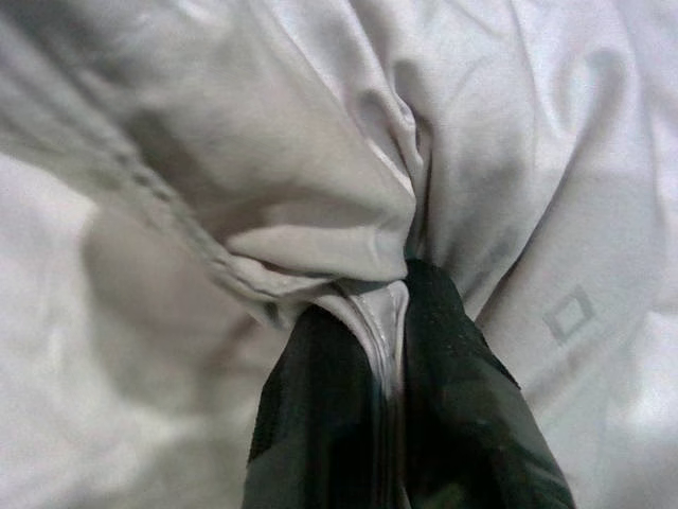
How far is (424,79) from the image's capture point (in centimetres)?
7.8

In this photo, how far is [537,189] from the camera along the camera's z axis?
0.09 meters

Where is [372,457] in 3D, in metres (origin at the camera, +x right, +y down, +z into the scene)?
(0.004, 0.029, 0.061)

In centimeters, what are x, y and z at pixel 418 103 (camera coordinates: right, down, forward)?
(1.4, -2.8, 7.9)

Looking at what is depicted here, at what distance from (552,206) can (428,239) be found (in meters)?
0.03

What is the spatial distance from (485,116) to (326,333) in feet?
0.17

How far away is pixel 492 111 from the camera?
8.1cm

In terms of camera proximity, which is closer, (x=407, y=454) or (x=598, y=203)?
(x=407, y=454)

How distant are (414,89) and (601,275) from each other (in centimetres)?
6.0

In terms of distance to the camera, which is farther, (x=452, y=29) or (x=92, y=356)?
(x=92, y=356)

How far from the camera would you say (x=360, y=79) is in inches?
3.01

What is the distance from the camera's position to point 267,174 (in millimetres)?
64

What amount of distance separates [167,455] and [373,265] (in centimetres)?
11.2

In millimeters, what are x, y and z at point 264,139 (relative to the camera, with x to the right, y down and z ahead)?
(-11, -17, 62)

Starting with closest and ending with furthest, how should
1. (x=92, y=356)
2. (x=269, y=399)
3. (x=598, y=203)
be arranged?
(x=269, y=399), (x=598, y=203), (x=92, y=356)

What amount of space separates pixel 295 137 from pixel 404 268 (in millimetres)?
29

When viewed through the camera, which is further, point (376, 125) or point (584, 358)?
point (584, 358)

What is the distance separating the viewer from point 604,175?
0.312ft

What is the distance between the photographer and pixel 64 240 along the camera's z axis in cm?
13.4

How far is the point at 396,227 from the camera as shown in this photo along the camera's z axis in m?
0.07

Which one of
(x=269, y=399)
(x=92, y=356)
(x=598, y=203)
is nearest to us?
(x=269, y=399)

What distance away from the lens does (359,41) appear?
7.6 cm

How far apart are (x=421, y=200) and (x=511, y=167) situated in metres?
0.02
